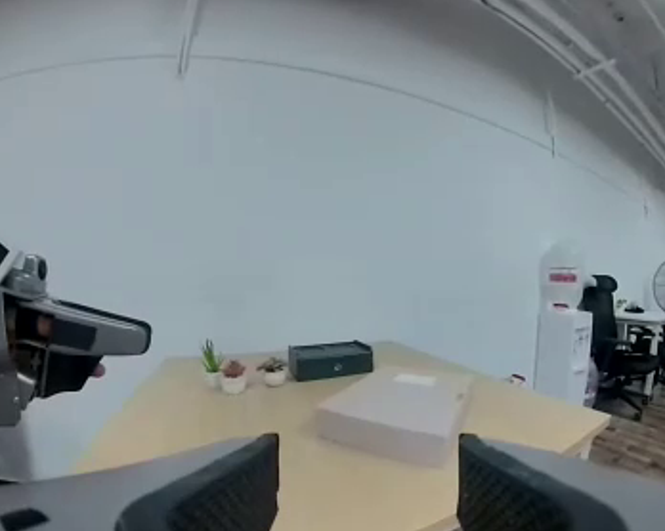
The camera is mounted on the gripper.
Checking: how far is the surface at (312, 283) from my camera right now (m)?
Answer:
Looks like 1.270 metres.
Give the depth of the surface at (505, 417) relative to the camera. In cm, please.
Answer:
Around 47.6 centimetres.
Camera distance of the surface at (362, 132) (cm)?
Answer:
The camera is 138.5 centimetres from the surface at (362, 132).
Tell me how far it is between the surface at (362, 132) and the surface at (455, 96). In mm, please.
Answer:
It's about 759 millimetres.
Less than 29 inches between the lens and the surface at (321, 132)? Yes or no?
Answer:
No.
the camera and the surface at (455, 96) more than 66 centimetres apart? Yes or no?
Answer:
Yes.
